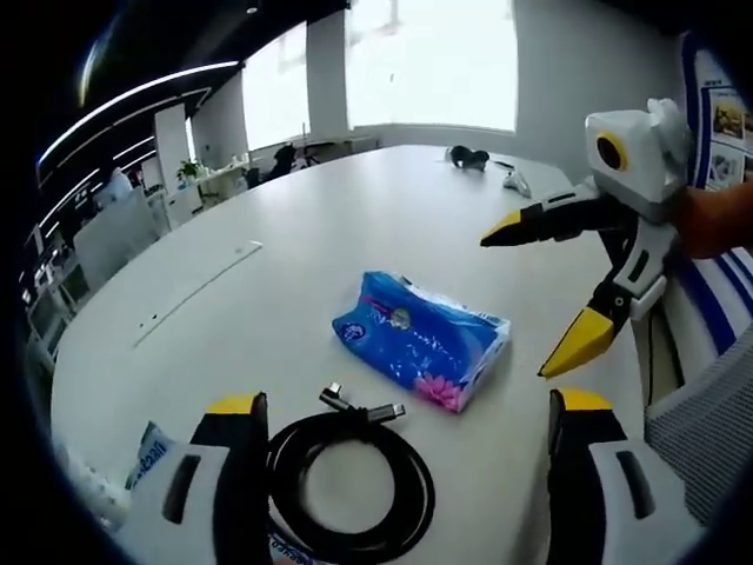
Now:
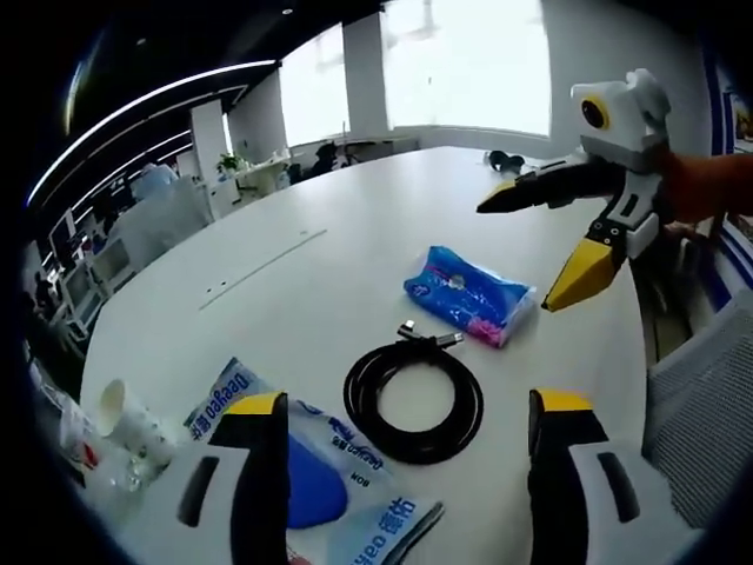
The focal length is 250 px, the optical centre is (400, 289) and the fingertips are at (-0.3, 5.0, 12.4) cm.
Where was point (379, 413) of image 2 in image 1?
[303, 505]
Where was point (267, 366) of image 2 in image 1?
[184, 428]
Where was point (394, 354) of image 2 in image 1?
[317, 428]
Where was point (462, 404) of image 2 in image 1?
[405, 499]
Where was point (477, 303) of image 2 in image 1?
[427, 349]
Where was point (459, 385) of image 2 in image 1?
[399, 475]
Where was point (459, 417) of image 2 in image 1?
[402, 513]
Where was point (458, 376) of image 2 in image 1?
[398, 460]
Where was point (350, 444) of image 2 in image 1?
[273, 538]
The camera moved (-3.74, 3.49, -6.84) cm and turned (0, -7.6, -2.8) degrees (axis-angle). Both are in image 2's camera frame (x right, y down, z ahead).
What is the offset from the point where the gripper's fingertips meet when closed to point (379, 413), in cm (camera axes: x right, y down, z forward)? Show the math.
Same point in image 1: (303, 505)
Lens distortion: too large to triangulate
Depth ~ 18.1 cm
Right of the camera ~ -1.7 cm
Down from the camera ~ 9.8 cm
From the fingertips = (right, down, depth) - fingertips = (-1.7, 9.8, 18.1) - (-0.3, 5.0, 12.4) = (-1.4, 4.8, 5.7) cm
Between the fingers? no
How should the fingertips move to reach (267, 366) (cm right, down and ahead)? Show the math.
Same point in image 1: (184, 428)
Lens distortion: too large to triangulate
Depth ~ 22.5 cm
Right of the camera ~ -13.9 cm
Down from the camera ~ 8.0 cm
From the fingertips = (right, down, depth) - fingertips = (-13.9, 8.0, 22.5) - (-0.3, 5.0, 12.4) = (-13.6, 3.0, 10.1) cm
Between the fingers? no
